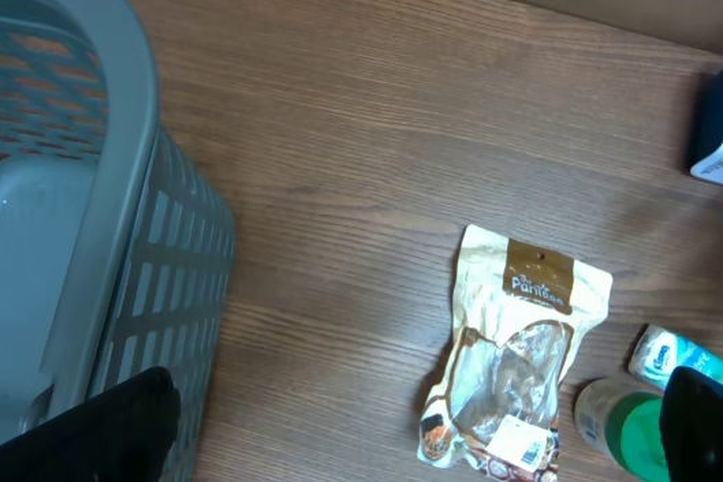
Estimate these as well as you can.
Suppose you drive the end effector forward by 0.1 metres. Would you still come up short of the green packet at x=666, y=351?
Yes

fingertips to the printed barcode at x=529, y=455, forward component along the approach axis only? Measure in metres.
Around 0.193 metres to go.

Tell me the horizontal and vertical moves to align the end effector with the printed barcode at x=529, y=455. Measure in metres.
Move 0.117 metres right and 0.270 metres down to align with the printed barcode at x=529, y=455.

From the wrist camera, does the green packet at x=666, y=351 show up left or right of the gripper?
I'd say right.

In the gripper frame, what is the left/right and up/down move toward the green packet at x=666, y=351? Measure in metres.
Aligning the claw with the green packet at x=666, y=351 in gripper coordinates takes 0.251 metres right and 0.203 metres down.

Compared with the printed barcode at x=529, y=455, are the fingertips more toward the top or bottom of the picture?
The fingertips are nearer the top of the picture than the printed barcode at x=529, y=455.

